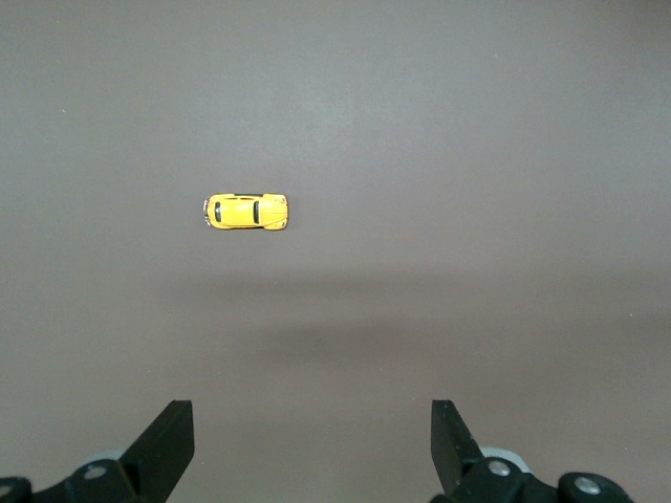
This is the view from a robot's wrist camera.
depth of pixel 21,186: 0.538 m
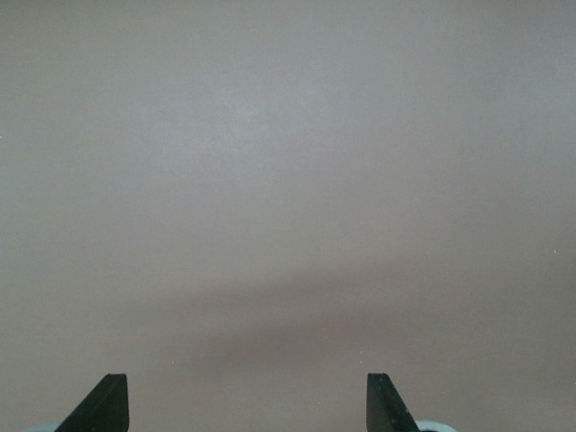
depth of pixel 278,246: 0.605 m
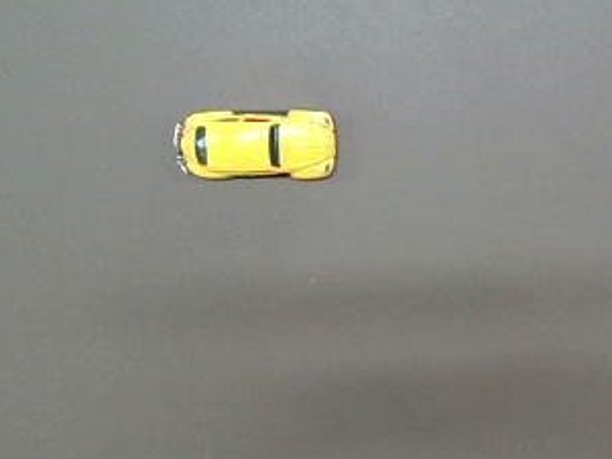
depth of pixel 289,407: 0.604 m
